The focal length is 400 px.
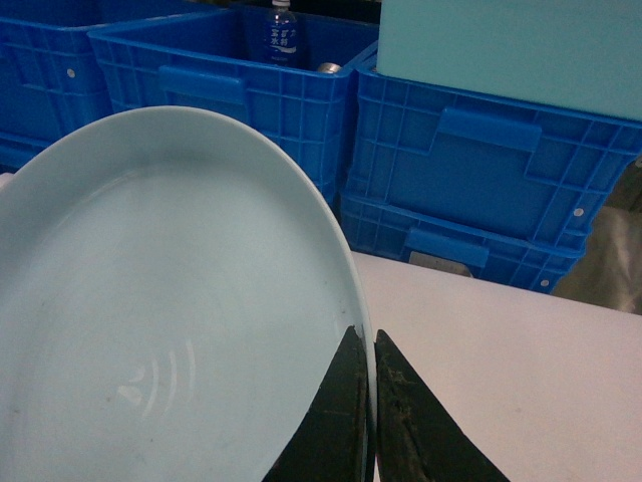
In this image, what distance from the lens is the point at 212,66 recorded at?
443 mm

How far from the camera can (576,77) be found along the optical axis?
382 millimetres

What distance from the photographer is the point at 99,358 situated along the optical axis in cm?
13.4

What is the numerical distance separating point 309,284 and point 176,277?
50 millimetres

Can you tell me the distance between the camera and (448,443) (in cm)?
6.5

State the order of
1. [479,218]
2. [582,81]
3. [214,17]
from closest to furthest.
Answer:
[582,81]
[479,218]
[214,17]

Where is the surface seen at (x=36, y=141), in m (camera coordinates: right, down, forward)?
(-0.408, -0.153, 0.567)

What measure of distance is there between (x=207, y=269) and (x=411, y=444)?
8.7cm

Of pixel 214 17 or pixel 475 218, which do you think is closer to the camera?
pixel 475 218

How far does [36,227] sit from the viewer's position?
14.9 centimetres

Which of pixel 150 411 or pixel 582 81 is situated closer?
pixel 150 411

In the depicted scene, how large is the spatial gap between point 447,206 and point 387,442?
1.496 ft

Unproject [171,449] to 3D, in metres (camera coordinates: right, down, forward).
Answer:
(-0.044, 0.057, 0.114)

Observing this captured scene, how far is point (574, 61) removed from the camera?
37.5 centimetres

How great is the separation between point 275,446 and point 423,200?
439mm

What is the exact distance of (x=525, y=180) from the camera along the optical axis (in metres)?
0.455

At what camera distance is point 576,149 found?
0.419 m
